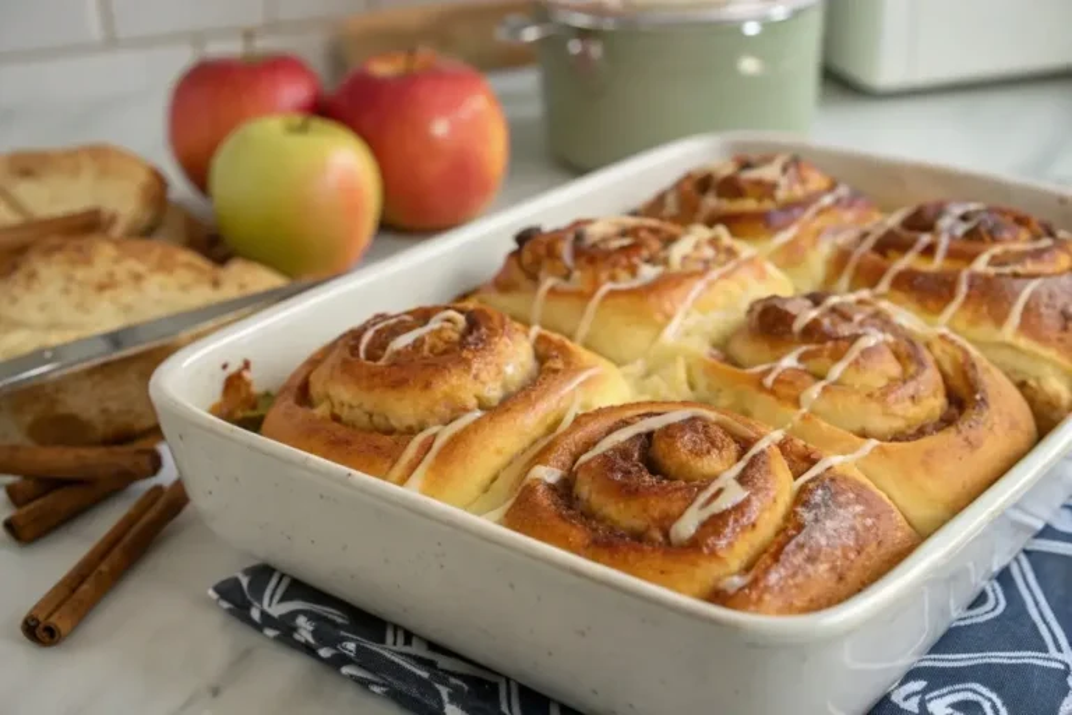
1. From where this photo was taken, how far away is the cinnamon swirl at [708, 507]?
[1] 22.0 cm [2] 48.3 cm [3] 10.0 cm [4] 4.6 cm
2
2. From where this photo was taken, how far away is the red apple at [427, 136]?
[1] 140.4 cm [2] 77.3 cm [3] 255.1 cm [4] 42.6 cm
2
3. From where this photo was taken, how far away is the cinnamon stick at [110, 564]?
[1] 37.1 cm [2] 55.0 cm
2
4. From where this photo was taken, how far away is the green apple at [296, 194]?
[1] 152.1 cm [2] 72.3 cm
2
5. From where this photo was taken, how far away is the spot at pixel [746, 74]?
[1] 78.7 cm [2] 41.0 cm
1
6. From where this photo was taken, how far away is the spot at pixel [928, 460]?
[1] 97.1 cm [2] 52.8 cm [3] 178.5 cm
2
